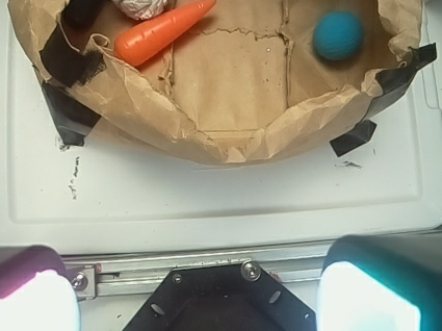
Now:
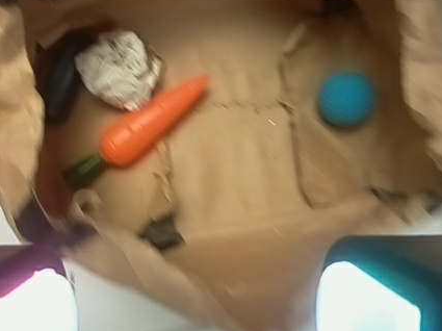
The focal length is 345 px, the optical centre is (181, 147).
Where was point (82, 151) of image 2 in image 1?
hidden
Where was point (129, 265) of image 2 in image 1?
[127, 94]
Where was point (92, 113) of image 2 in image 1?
[110, 24]
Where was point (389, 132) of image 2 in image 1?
[371, 65]
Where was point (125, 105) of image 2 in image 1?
[140, 15]
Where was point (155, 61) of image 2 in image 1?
out of view
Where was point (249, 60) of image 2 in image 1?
out of view
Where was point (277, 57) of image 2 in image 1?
out of view
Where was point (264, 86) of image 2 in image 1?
[265, 18]
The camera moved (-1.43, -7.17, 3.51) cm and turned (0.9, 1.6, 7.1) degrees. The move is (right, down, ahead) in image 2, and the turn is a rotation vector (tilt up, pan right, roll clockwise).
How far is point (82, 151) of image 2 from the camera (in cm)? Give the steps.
Match in image 1: hidden, so can't triangulate
Depth ≈ 27.4 cm
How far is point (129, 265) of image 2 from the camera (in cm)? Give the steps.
Match in image 1: (127, 94)
Lens distortion: small
Corrected for the turn = (127, 94) rotated by (-0.9, -1.6, -7.1) degrees = (111, 107)
Disparity in y = 107 − 265 = -158 px
Pixels from centre = 107 − 147 = -40 px
Depth = (focal length × move down − pixels from centre × move ahead) / disparity = (345 × (-7.17) − (-40) × 3.51) / (-158) = (-2473.65 − (-140.4)) / (-158) = -2333.25 / (-158) = 14.8 cm
